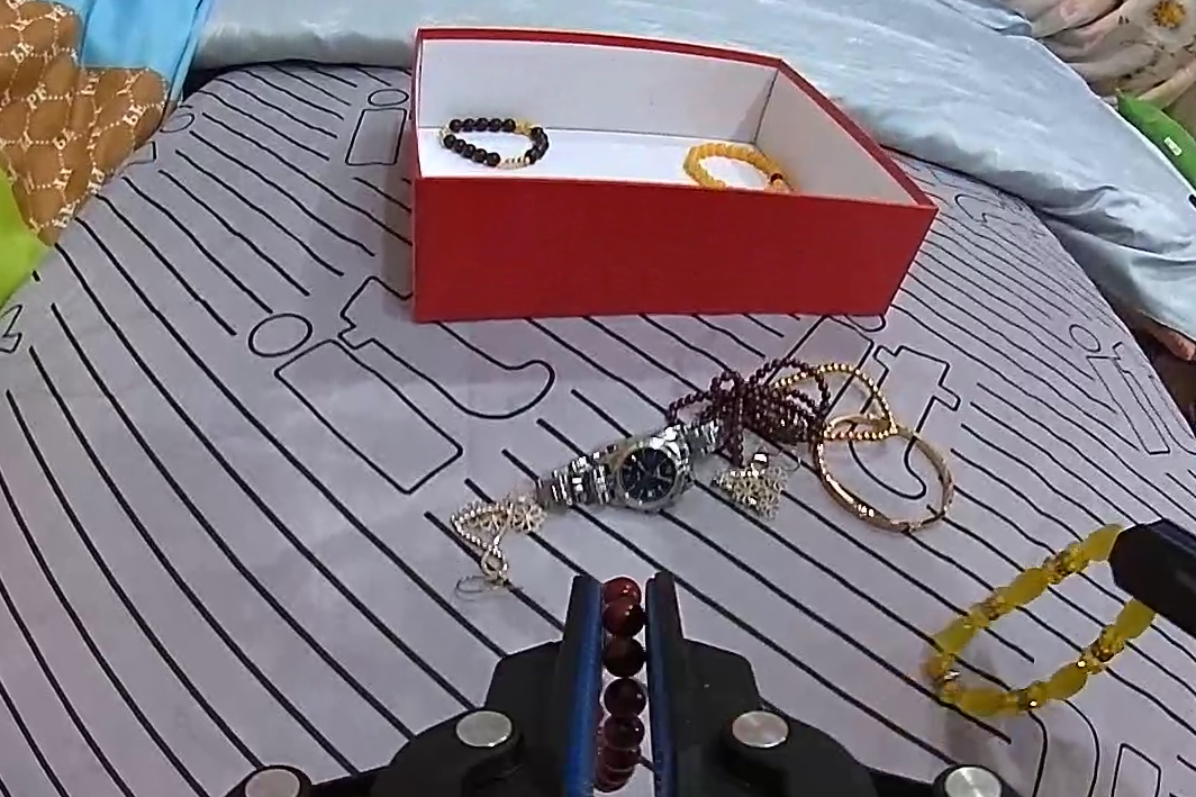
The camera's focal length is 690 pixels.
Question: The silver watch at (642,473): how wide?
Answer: 2.5 centimetres

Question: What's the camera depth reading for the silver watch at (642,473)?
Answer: 22.9 centimetres

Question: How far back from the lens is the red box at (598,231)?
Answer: 25.4 centimetres

